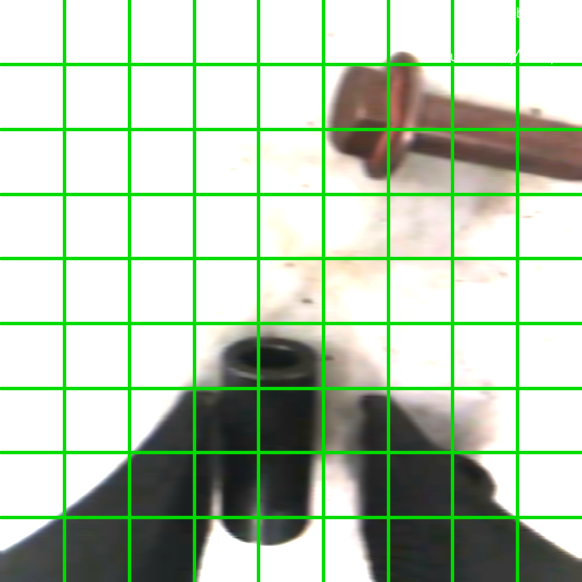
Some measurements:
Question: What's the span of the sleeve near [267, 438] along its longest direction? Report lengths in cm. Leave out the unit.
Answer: 3.7

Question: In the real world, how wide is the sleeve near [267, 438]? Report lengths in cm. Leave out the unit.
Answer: 1.7

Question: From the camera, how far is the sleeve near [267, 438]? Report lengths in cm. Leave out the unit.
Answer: 10.1

